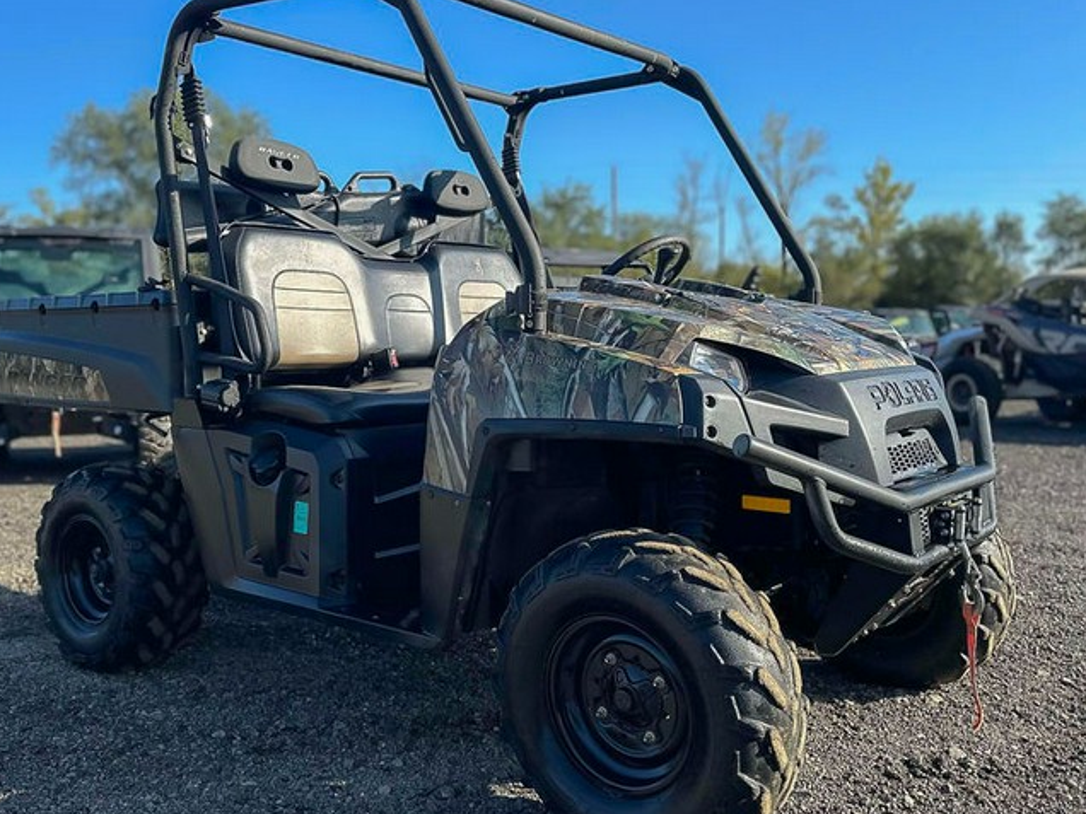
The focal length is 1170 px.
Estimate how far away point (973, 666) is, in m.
3.445
